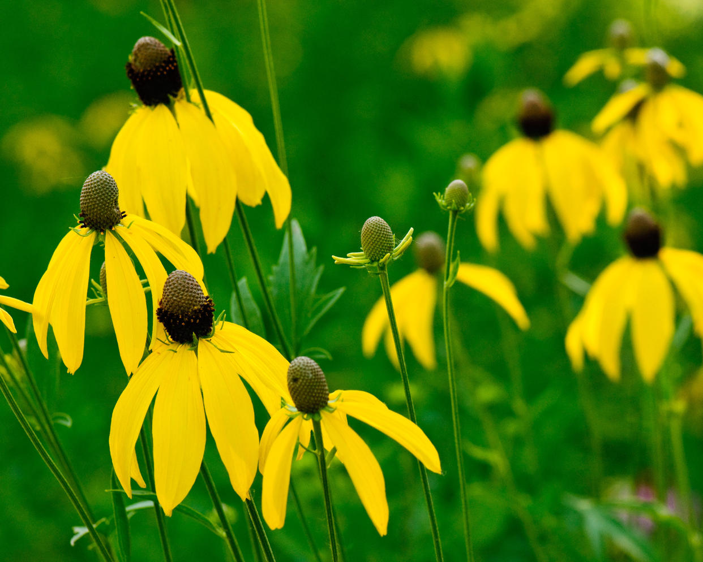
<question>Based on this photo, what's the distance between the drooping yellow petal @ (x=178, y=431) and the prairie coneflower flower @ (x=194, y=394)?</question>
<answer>11 millimetres.</answer>
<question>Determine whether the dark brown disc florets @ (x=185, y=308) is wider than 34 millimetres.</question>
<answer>No.</answer>
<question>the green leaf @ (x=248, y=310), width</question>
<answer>9 millimetres.</answer>
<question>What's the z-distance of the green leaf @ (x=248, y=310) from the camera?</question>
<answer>369 millimetres.</answer>
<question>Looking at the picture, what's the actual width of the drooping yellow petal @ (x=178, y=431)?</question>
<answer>12 millimetres.</answer>
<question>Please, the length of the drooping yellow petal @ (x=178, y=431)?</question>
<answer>40 millimetres.</answer>
